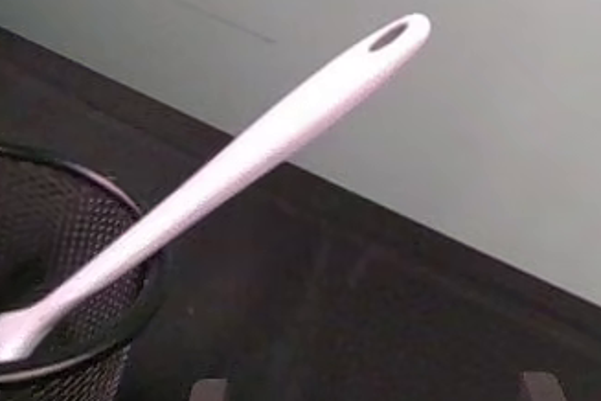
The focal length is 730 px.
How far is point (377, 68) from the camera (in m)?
0.17
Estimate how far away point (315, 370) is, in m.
0.32
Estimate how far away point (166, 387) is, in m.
0.29
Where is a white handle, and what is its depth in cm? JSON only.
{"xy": [339, 87], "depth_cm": 17.7}
